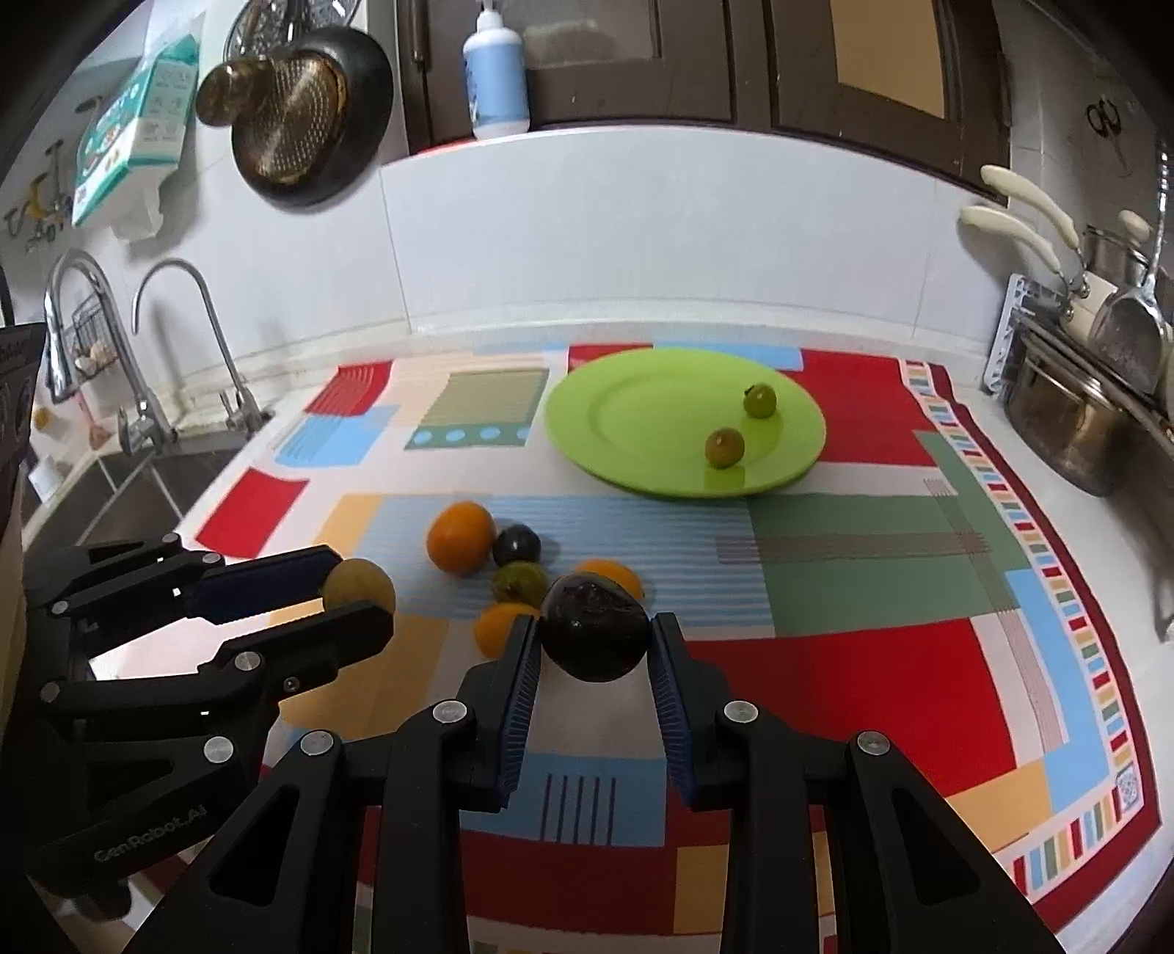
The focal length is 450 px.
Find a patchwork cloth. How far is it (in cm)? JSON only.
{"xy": [844, 660], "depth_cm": 18.9}
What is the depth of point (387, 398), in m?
0.427
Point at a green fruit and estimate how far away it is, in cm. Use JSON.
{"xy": [520, 583], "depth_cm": 21.2}
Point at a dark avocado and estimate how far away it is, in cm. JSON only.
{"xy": [596, 638], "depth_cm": 10.5}
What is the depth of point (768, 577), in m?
0.234
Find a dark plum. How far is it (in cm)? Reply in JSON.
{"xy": [516, 546], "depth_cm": 23.2}
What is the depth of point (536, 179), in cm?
34.8
